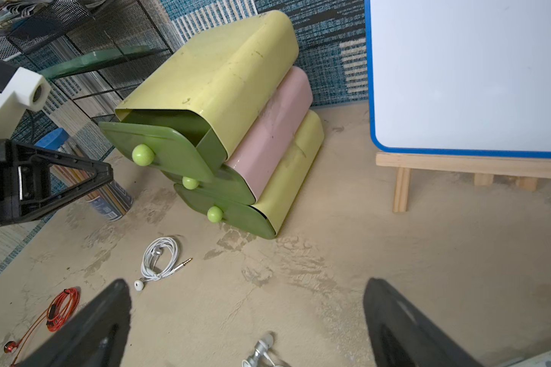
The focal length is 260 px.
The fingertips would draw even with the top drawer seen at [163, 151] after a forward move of 0.192m.
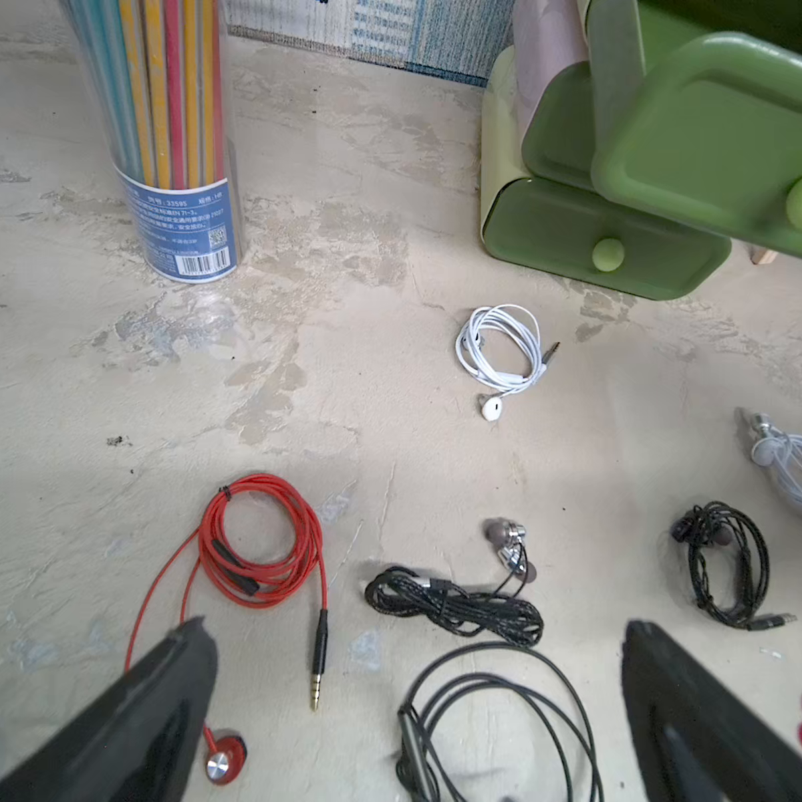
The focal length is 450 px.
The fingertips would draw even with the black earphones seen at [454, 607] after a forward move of 0.096m.
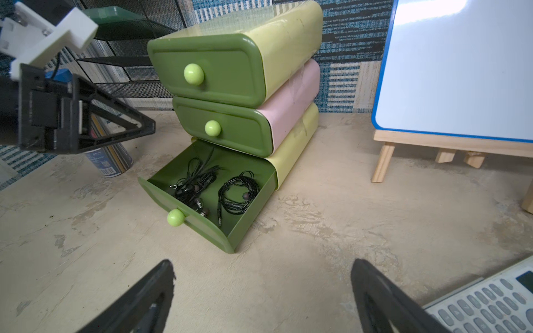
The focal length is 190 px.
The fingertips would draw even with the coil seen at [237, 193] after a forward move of 0.223m.
